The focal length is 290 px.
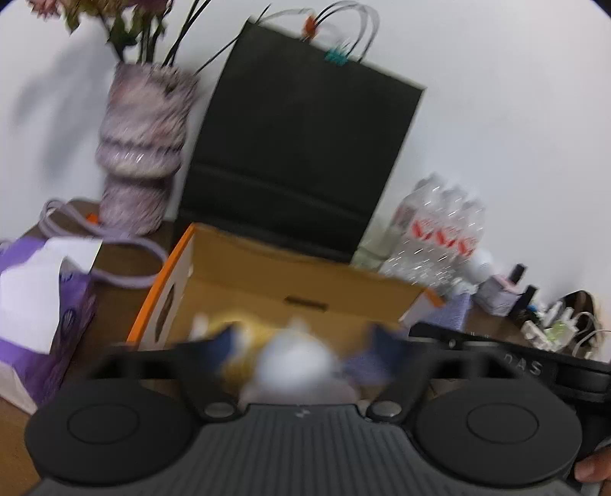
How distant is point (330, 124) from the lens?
12.79 inches

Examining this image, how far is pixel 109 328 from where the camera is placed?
0.710ft

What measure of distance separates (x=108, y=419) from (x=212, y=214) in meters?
0.328

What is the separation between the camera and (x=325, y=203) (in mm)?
367

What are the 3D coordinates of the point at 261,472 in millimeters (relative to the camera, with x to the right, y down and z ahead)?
(-8, 39, 40)

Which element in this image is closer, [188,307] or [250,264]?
[188,307]

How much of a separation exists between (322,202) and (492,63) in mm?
471

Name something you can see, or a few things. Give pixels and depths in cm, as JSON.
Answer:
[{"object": "cardboard box", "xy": [306, 282], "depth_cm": 35.2}]

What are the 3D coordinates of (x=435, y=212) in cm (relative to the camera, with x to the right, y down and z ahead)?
(23.6, -8.0, 47.1)

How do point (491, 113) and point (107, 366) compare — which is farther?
point (491, 113)

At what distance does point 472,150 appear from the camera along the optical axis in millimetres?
465

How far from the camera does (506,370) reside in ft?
0.231

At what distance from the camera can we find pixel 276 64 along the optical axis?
0.284 m

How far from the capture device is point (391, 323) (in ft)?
1.306

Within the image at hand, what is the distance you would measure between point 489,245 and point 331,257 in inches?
17.65

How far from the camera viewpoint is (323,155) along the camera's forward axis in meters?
0.341

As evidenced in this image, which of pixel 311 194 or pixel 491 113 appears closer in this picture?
pixel 311 194

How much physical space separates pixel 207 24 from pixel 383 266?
513 mm
